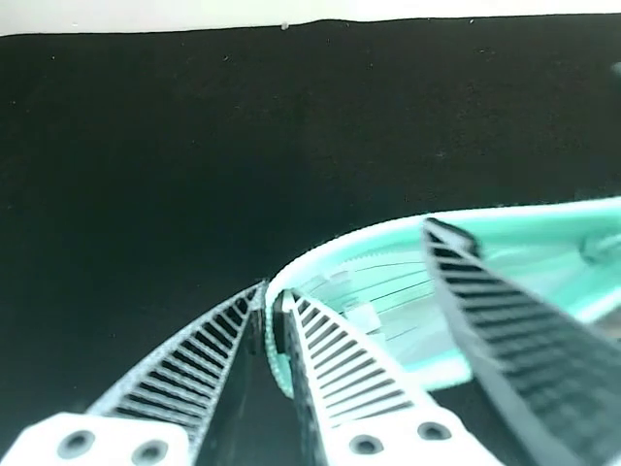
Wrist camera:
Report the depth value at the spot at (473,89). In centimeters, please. 41.9 centimeters
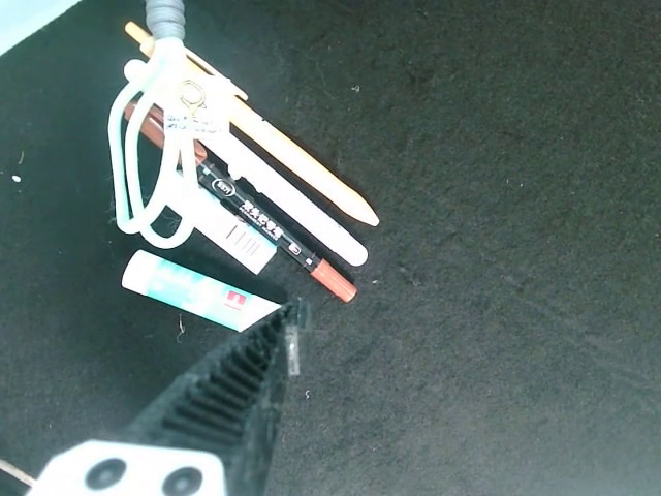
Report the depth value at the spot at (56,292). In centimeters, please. 24.0 centimeters
